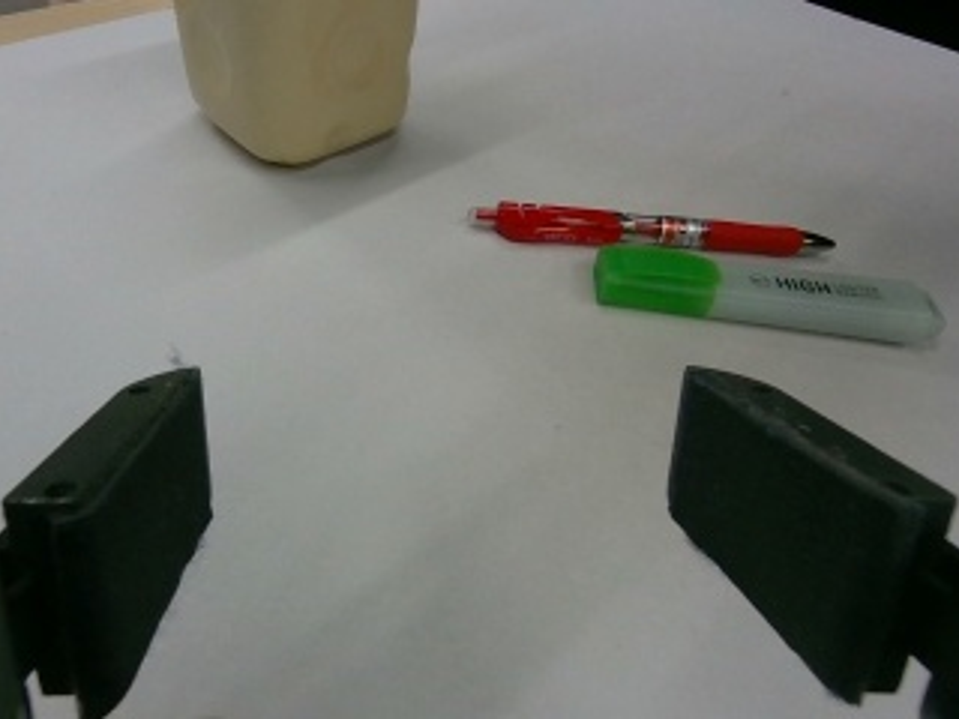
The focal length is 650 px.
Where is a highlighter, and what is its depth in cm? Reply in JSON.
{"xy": [651, 277], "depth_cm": 23.4}
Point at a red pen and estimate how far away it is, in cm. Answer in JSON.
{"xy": [531, 223], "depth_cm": 26.0}
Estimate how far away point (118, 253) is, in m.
0.24
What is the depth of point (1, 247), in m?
0.24
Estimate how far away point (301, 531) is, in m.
0.17
